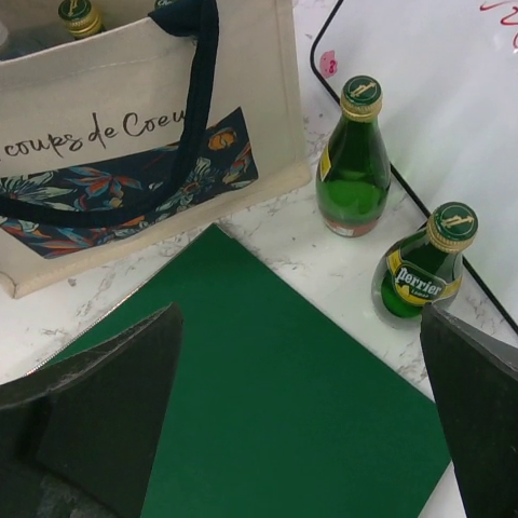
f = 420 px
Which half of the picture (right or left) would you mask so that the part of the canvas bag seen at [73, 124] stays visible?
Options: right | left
right

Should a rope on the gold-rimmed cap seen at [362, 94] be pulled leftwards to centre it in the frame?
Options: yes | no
yes

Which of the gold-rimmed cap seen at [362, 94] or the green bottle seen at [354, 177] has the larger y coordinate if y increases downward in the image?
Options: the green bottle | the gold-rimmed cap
the green bottle

